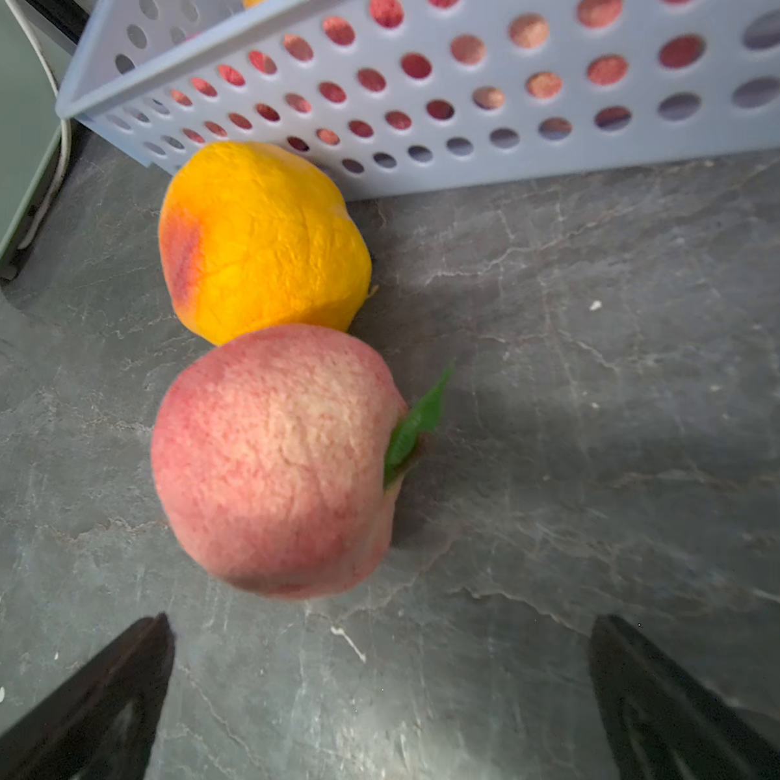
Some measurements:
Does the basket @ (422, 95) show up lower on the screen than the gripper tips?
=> No.
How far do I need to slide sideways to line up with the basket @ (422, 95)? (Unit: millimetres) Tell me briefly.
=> 11 mm right, approximately.
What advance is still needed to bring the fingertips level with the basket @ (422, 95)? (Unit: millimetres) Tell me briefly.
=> Approximately 83 mm.
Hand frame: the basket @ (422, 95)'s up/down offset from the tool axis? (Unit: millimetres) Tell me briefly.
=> Jog 102 mm up.
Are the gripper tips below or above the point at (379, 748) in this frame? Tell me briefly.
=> In the frame, the gripper tips are above the point at (379, 748).
